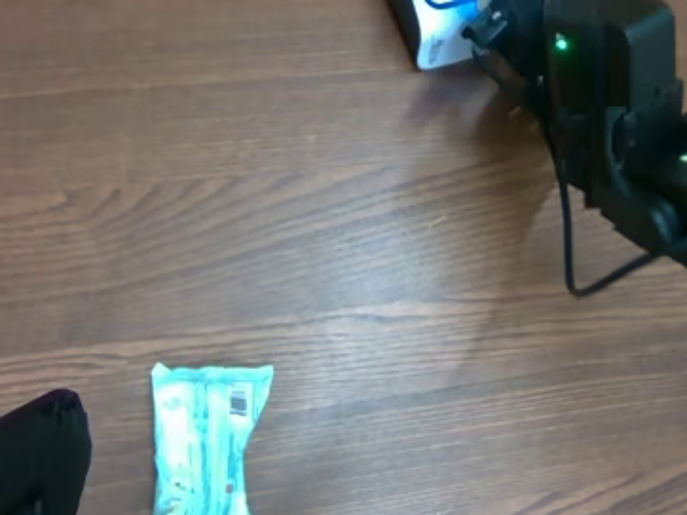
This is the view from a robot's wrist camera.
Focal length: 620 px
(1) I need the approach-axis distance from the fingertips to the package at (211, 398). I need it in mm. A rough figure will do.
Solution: 263 millimetres
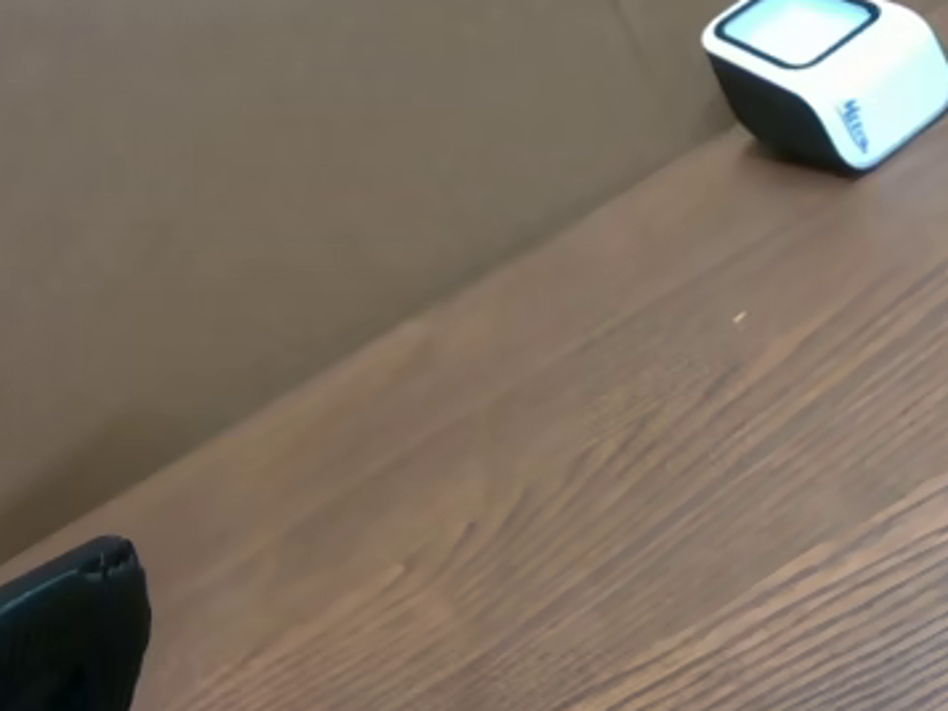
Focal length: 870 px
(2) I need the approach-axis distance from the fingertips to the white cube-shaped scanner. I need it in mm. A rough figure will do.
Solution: 408 millimetres
